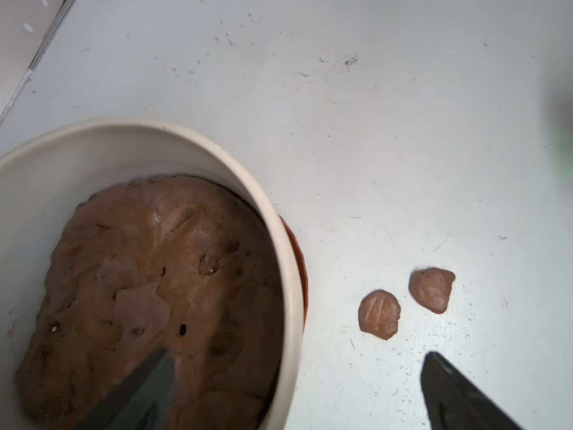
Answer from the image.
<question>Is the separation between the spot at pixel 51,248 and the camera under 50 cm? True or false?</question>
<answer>true</answer>
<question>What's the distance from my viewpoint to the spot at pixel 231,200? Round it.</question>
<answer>It's roughly 20 cm from the lens.</answer>
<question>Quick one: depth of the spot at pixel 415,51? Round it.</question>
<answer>The camera is 35 cm from the spot at pixel 415,51.</answer>
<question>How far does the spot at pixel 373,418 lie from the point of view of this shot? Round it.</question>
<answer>Around 25 cm.</answer>
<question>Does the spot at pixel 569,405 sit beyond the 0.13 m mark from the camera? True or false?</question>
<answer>true</answer>
